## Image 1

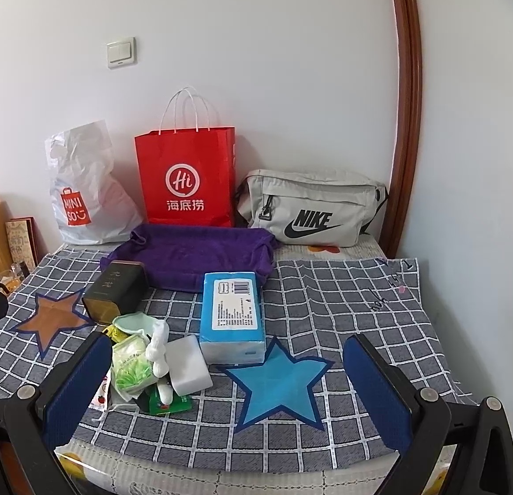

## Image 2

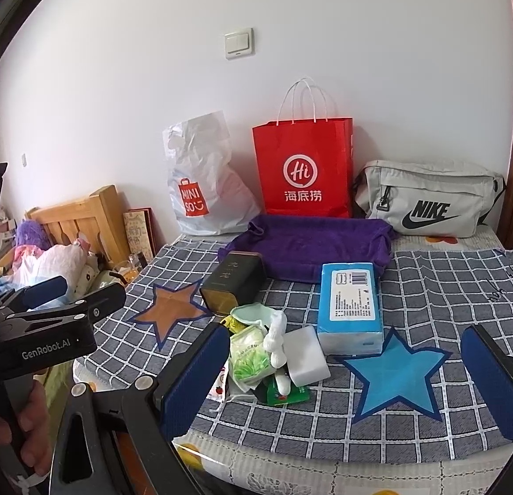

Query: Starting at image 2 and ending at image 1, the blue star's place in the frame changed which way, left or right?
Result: Left
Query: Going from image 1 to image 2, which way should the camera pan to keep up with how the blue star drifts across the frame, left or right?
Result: Right
